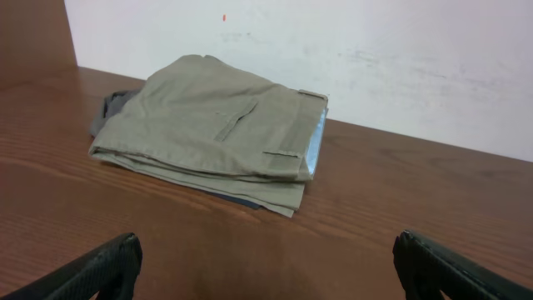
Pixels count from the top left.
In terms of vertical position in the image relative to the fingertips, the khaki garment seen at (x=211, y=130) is further up.
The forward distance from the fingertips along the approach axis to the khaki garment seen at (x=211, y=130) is 273 millimetres.
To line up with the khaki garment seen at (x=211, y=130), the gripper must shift left.
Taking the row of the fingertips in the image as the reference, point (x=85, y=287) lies below it.
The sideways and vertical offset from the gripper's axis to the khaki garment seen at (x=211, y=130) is 77 millimetres left and 66 millimetres down.
